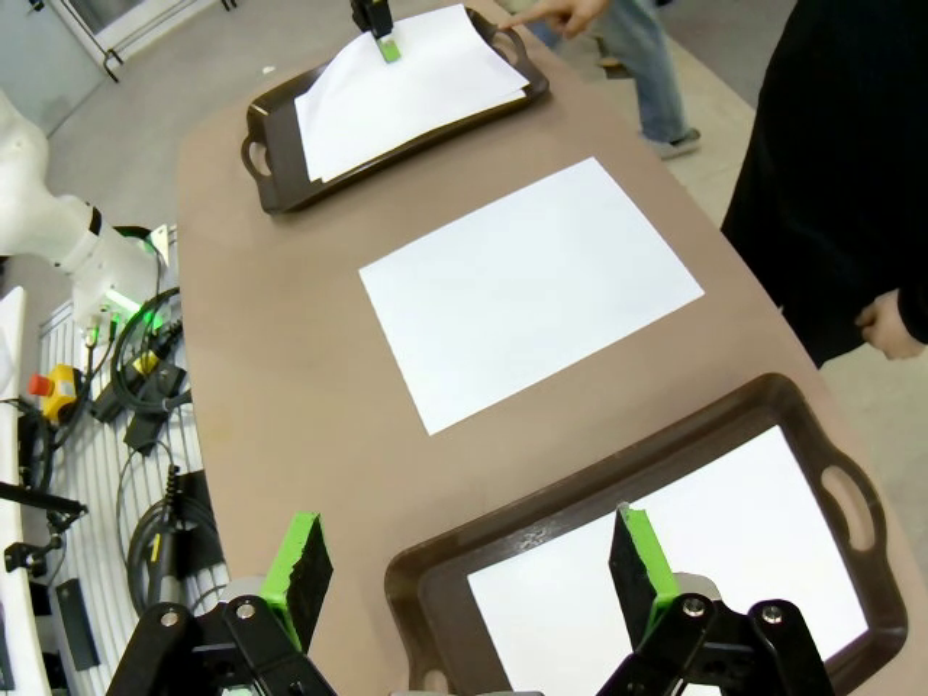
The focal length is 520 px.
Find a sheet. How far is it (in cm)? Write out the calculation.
Pixel: (487, 305)
Edge pixels: (393, 353), (650, 225)
Size in the image = √((650 − 393)² + (353 − 225)²) = 287 px
True size ≈ 29.5 cm
Distance = focal length × true size / size in the image = 520 × 29.5 / 287 = 53.4 cm
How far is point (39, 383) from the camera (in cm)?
68.1
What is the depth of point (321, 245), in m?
0.584
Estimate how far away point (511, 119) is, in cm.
60.4
